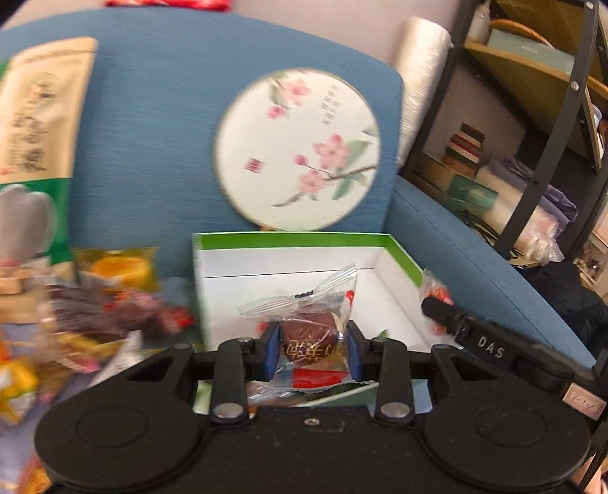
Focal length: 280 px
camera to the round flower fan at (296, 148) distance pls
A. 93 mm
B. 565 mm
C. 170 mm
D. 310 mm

D.

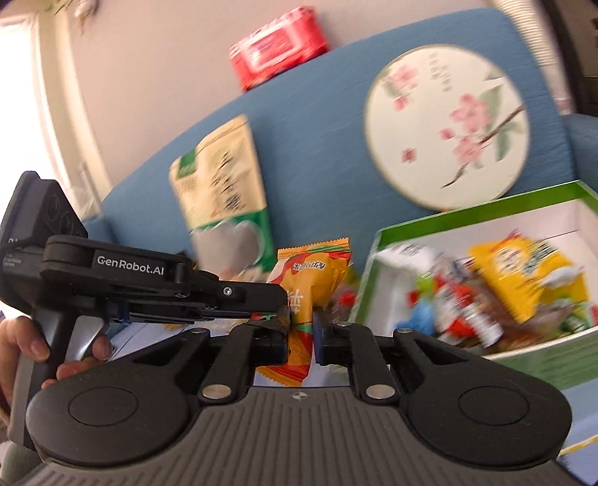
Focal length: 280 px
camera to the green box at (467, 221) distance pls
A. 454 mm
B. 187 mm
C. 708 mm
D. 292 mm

D.

